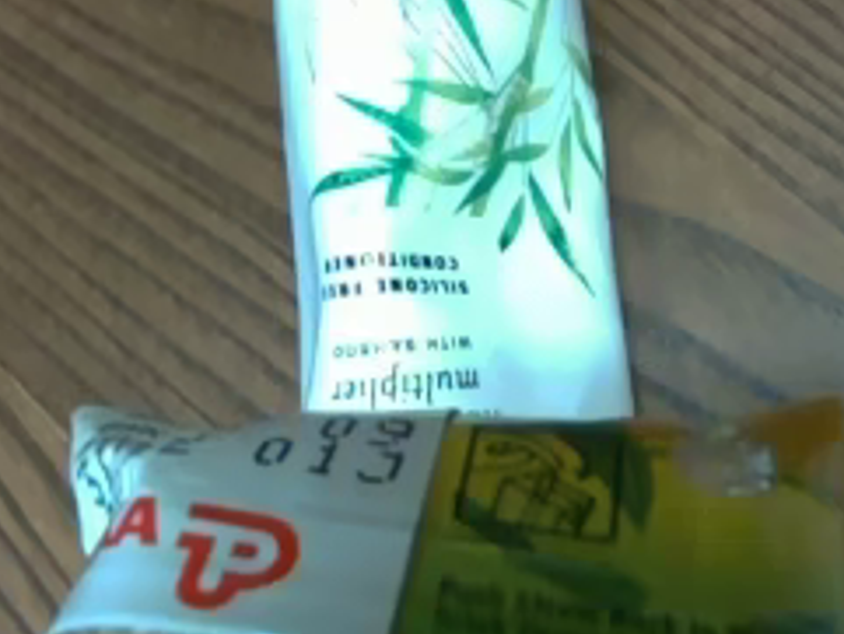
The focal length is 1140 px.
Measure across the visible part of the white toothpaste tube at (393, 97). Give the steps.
Physical size ≈ 4.9 cm
Edges: (285, 106), (589, 83)
Size in the image = √((589 - 285)² + (106 - 83)²) = 305 px
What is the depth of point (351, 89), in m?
0.164
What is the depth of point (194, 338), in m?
0.213
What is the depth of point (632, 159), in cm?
19.9
